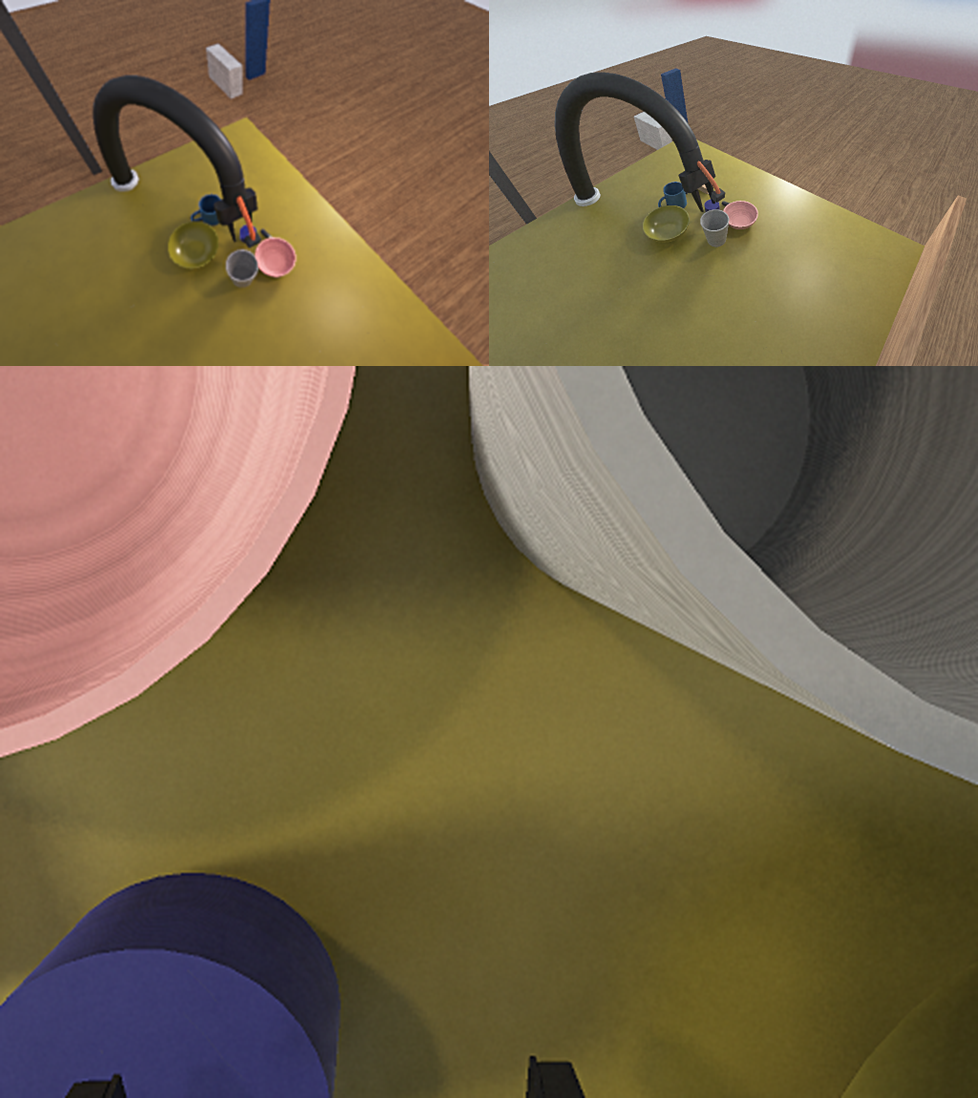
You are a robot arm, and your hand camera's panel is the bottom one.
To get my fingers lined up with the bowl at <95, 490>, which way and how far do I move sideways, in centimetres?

3.9 to the left

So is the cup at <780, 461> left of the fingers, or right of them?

right

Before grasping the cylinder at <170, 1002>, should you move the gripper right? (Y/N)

N.

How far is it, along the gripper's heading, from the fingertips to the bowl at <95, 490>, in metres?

0.061

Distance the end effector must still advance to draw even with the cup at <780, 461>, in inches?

2.7

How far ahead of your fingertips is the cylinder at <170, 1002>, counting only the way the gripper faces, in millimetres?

14

